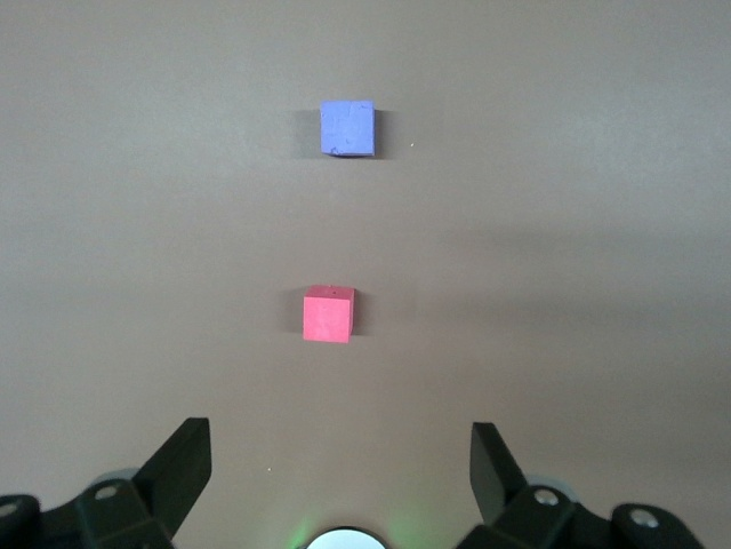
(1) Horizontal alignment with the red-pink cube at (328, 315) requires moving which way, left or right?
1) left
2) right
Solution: 1
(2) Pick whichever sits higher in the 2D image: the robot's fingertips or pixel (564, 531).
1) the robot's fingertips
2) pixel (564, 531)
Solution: 1
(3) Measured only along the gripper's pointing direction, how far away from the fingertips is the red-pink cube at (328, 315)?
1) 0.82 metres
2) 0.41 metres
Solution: 2
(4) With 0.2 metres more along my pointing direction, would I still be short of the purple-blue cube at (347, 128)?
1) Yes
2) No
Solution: 1
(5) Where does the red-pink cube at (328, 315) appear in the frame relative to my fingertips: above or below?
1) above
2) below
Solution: 1
